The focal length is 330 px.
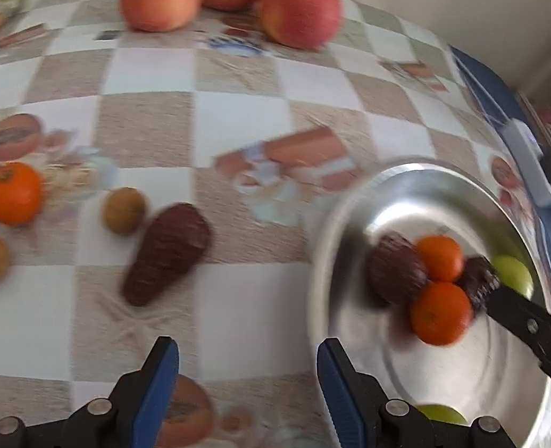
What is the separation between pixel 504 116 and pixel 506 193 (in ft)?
0.578

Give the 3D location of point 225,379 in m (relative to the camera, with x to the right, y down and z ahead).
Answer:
(-0.024, 0.076, 0.147)

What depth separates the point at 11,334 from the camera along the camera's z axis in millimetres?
121

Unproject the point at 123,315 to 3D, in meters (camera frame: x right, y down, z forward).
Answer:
(-0.076, 0.045, 0.146)

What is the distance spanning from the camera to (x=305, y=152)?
21.6cm

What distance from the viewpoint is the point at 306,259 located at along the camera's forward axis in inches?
7.40

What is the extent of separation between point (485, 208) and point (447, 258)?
3.44 inches

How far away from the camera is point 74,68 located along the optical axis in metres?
0.199

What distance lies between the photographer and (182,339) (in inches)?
5.90

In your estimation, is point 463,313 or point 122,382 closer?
point 122,382

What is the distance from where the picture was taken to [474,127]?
30.5cm

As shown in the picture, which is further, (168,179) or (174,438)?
(168,179)

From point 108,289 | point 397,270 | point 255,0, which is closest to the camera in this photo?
point 108,289

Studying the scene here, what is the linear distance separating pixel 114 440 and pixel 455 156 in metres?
0.314

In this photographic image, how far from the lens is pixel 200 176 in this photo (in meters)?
0.191

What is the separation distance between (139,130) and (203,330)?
0.429ft

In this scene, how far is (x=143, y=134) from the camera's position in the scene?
19.1cm

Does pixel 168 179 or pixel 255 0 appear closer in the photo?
pixel 168 179

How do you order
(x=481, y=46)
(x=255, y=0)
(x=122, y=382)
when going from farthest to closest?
1. (x=481, y=46)
2. (x=255, y=0)
3. (x=122, y=382)

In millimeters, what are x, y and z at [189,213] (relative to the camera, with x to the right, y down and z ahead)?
(-40, -5, 148)

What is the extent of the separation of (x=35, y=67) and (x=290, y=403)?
0.306 metres

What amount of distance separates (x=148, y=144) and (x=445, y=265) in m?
0.198

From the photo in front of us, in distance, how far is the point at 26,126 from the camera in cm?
17.1
